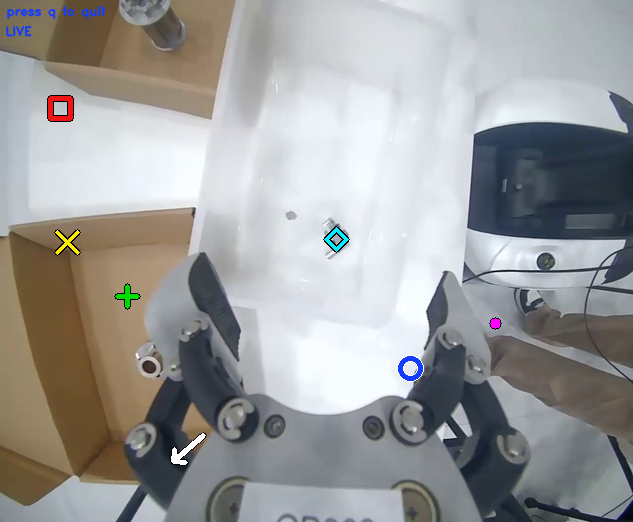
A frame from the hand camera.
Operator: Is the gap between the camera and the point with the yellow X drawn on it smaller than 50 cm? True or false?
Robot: True
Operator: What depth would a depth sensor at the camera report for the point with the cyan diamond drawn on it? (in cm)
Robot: Around 31.5 cm
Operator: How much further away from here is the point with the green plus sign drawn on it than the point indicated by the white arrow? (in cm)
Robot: Around 24.3 cm
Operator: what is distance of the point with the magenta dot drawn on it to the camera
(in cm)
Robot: Around 99.2 cm
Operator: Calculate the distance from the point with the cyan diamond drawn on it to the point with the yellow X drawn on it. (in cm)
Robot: Around 33.0 cm
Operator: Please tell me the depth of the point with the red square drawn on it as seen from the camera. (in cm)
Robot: Around 26.9 cm
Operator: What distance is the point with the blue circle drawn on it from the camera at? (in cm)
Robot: Around 34.2 cm
